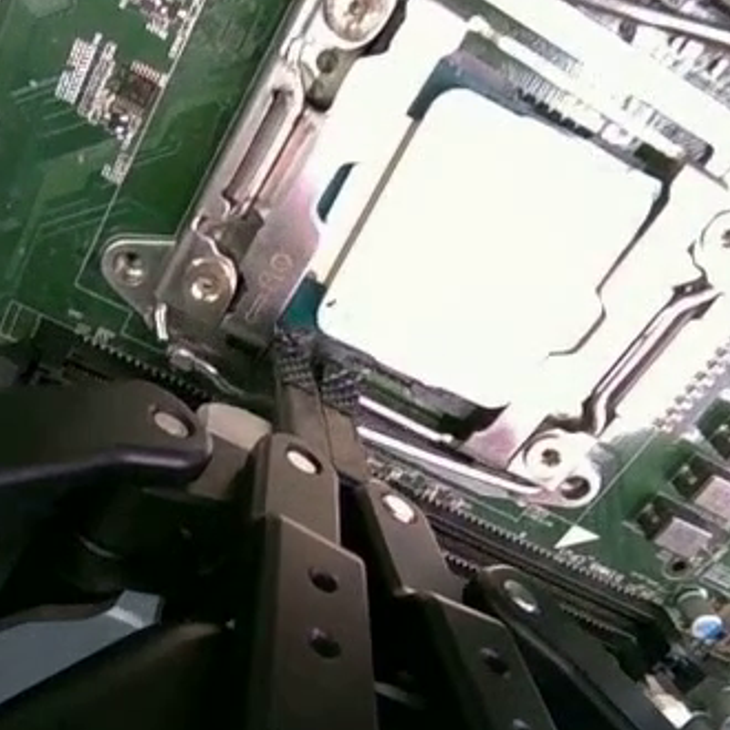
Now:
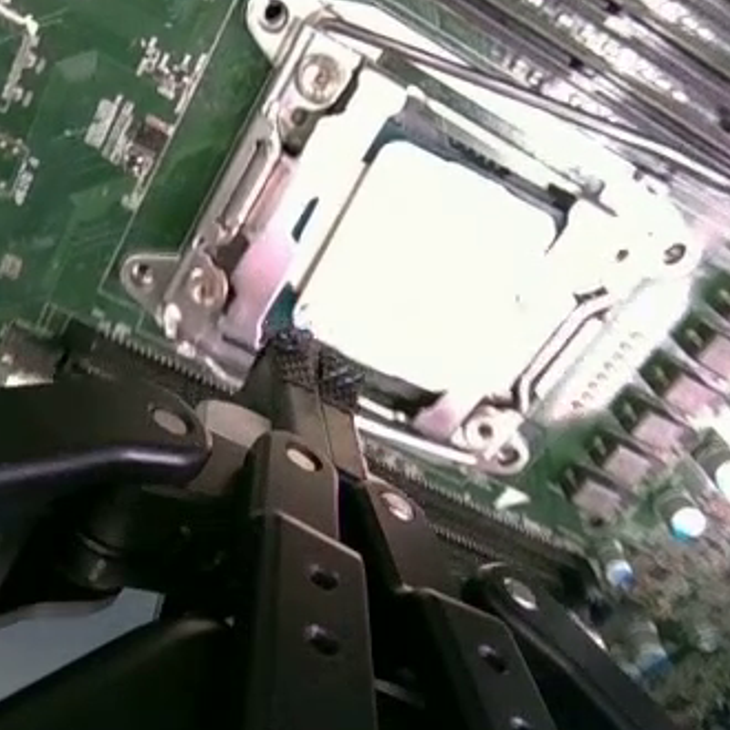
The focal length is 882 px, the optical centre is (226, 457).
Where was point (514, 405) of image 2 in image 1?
[585, 425]
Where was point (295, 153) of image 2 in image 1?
[322, 106]
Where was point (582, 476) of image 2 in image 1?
[666, 511]
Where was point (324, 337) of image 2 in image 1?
[351, 341]
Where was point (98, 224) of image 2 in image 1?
[73, 201]
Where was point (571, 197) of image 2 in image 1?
[671, 163]
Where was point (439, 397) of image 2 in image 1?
[496, 414]
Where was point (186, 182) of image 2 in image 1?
[184, 146]
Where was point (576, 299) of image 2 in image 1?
[669, 293]
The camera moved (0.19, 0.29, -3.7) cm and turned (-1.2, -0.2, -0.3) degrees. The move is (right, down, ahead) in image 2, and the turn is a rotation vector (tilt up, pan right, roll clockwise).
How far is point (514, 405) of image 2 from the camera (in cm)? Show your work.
Match in image 1: (585, 425)
Lens distortion: small
Without the rotation = (585, 425) rotated by (1.2, 0.2, 0.3) degrees = (589, 408)
Disparity in x = 589 - 514 = 75 px
Pixels from centre = 589 - 226 = 363 px
Depth = (focal length · move right - pixels from centre · move ahead) / disparity = (882 · 0.19 - 363 · (-3.7)) / 75 = (167.58 - (-1343.1)) / 75 = 1510.68 / 75 = 20.1 cm
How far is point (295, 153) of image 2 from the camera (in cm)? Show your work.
Match in image 1: (322, 106)
Lens distortion: small
Without the rotation = (322, 106) rotated by (1.2, 0.2, 0.3) degrees = (328, 85)
Disparity in y = 85 - 153 = -68 px
Pixels from centre = 85 - 457 = -372 px
Depth = (focal length · move down - pixels from centre · move ahead) / disparity = (882 · 0.29 - (-372) · (-3.7)) / (-68) = (255.78 - 1376.4) / (-68) = -1120.62 / (-68) = 16.5 cm
